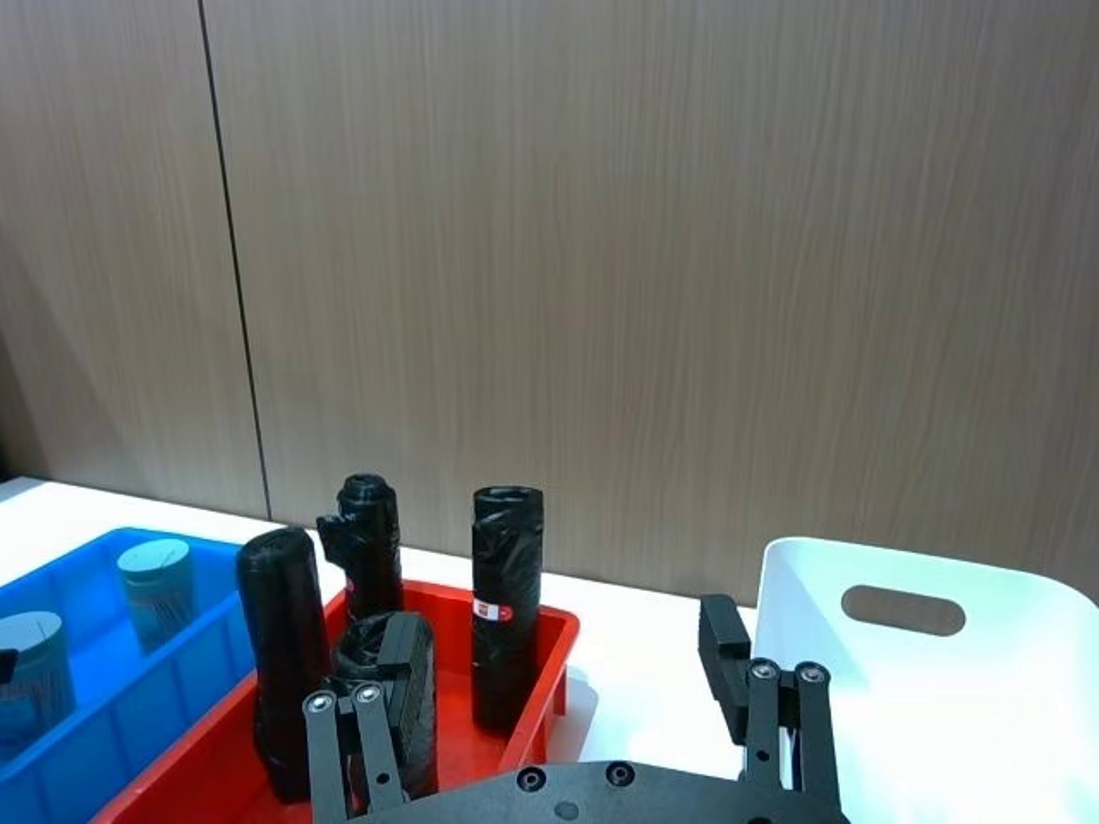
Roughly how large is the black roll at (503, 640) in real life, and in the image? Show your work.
True span ~ 16.3 cm
Edge pixels: (500, 732), (509, 486)
Apparent span = sqrt((509 - 500)**2 + (732 - 486)**2) = 246 px
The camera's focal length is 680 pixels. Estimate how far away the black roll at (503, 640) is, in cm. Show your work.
Distance from the camera = focal length * true span / apparent span = 680 * 16.3 / 246 = 45.1 cm
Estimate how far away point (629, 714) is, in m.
0.474
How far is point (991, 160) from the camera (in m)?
0.446
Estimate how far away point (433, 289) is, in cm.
60.1
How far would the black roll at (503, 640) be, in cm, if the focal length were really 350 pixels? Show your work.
Distance from the camera = focal length * true span / apparent span = 350 * 16.3 / 246 = 23.2 cm
